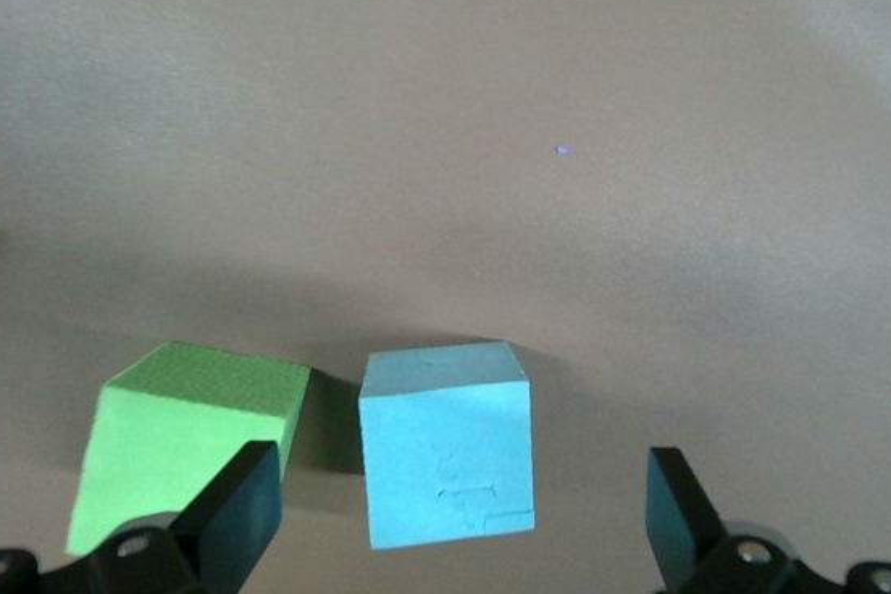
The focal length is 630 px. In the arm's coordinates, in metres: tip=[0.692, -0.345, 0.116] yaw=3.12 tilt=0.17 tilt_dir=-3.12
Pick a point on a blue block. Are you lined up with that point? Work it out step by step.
Blue block: pixel (443, 412)
Going straight down, the gripper lands at: (447, 403)
Error right in the image ≈ -0.001 m
Error up in the image ≈ -0.003 m
Image right, in the arm's axes = (cos(yaw), sin(yaw)) = (cos(3.12), sin(3.12)) = (-1.000, 0.022)
Image up, in the arm's axes = (-sin(yaw), cos(yaw)) = (-0.022, -1.000)
Move = error right * image right + error up * image up = -0.001 * (-1.000, 0.022) + (-0.003) * (-0.022, -1.000) = (0.001, 0.003) m
Target = tip + move = (0.692, -0.345) + (0.001, 0.003) = (0.693, -0.342) m
Length of the move = sqrt(0.001^2 + 0.003^2) = 0.003 m
Lined up (within 0.02 m)? 0.003 < 0.02, so yes
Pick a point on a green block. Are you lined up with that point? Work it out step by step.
Green block: pixel (178, 414)
Going straight down, the gripper lands at: (447, 403)
Error right in the image ≈ -0.090 m
Error up in the image ≈ 0.003 m
Image right, in the arm's axes = (cos(yaw), sin(yaw)) = (cos(3.12), sin(3.12)) = (-1.000, 0.022)
Image up, in the arm's axes = (-sin(yaw), cos(yaw)) = (-0.022, -1.000)
Move = error right * image right + error up * image up = -0.090 * (-1.000, 0.022) + 0.003 * (-0.022, -1.000) = (0.090, -0.005) m
Target = tip + move = (0.692, -0.345) + (0.090, -0.005) = (0.782, -0.350) m
Length of the move = sqrt(0.090^2 + (-0.005)^2) = 0.090 m
Lined up (within 0.02 m)? 0.090 >= 0.02, so no
